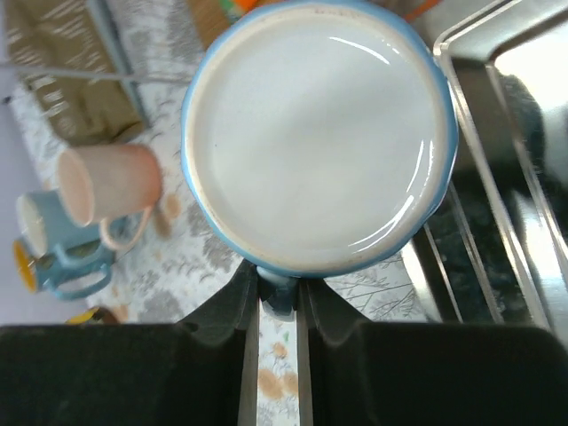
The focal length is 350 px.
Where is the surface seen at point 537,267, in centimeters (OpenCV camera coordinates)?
(15.1, 3.0, 20.6)

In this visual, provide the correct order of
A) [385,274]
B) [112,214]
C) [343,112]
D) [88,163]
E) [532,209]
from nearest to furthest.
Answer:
1. [343,112]
2. [532,209]
3. [385,274]
4. [88,163]
5. [112,214]

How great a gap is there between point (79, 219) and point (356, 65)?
0.41 metres

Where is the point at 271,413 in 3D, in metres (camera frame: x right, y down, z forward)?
(-0.015, 0.231, 0.407)

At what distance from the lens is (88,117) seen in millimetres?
438

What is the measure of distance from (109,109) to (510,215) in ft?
1.38

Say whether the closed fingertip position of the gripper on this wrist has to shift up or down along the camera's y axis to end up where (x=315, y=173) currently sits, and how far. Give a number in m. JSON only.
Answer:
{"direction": "up", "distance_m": 0.031}

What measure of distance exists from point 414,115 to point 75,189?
43.9 centimetres

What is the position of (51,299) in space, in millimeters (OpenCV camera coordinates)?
(-476, 169, 704)

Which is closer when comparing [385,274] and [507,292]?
[507,292]

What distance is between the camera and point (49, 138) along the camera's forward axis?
2.036ft

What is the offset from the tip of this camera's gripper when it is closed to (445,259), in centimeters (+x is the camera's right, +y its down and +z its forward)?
(11.2, 1.0, 8.8)

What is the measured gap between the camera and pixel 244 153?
0.312 ft

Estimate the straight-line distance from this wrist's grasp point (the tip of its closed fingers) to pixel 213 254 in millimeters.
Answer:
264

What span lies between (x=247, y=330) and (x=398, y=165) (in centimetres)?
5.5

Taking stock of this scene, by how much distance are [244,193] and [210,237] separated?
30.8cm

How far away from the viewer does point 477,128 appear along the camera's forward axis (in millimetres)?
207

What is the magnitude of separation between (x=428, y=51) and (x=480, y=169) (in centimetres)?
15.1

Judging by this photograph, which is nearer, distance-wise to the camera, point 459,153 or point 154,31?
point 459,153

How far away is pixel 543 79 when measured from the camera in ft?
0.60

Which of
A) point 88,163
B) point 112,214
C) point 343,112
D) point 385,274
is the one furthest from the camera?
point 112,214

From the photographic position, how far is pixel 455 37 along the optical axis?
203 millimetres

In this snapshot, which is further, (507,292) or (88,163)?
(88,163)

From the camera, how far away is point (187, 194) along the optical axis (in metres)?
0.40

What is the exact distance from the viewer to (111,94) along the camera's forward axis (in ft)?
1.31

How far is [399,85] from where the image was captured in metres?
0.09

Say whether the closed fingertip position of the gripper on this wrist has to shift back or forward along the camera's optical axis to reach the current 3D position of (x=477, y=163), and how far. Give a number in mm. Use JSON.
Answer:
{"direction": "forward", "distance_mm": 63}
